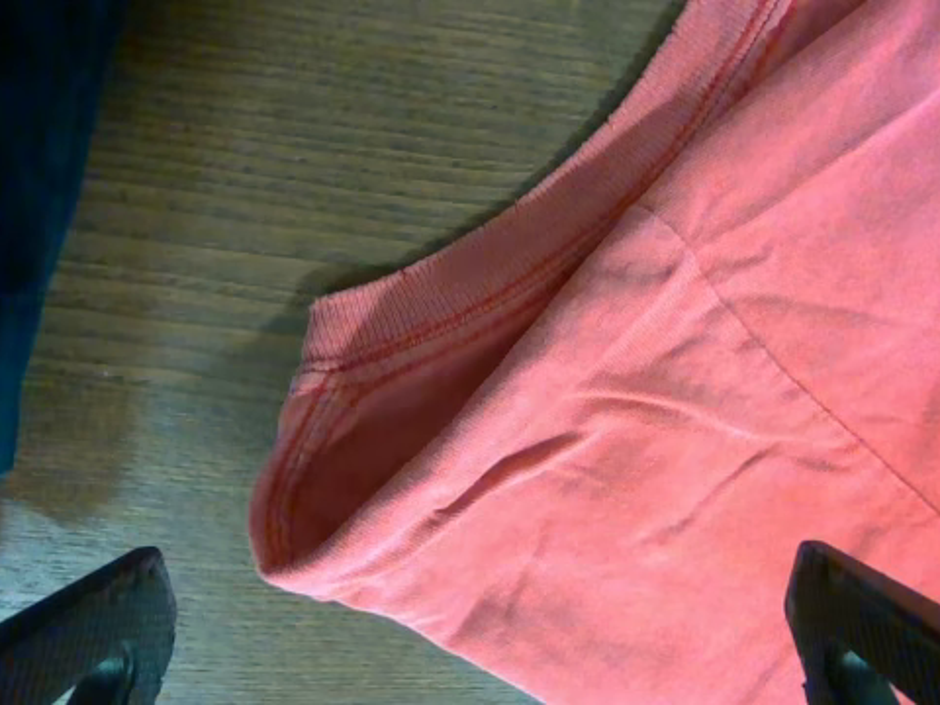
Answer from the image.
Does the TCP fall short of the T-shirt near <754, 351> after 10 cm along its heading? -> No.
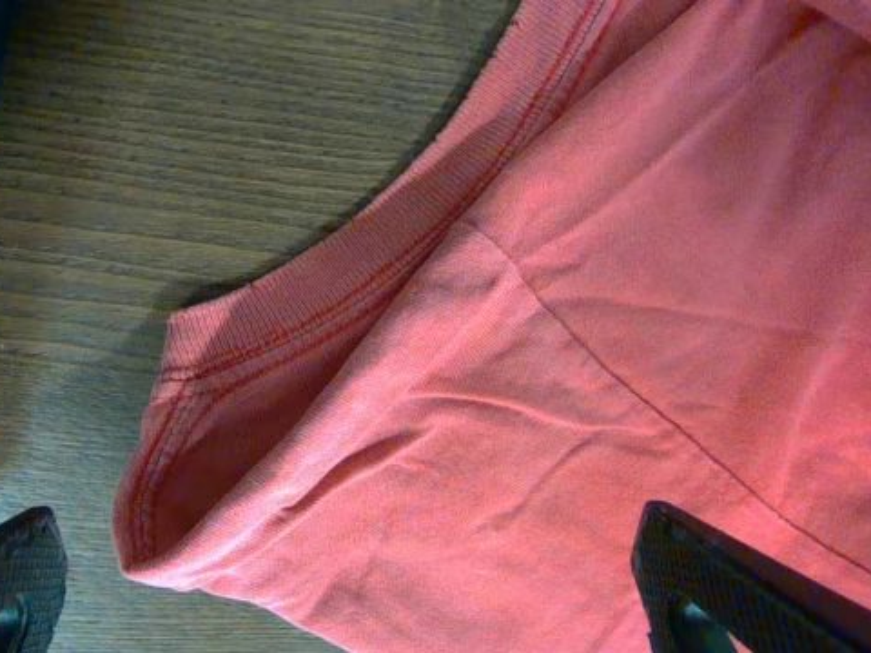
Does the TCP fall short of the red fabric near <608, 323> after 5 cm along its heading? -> Yes.
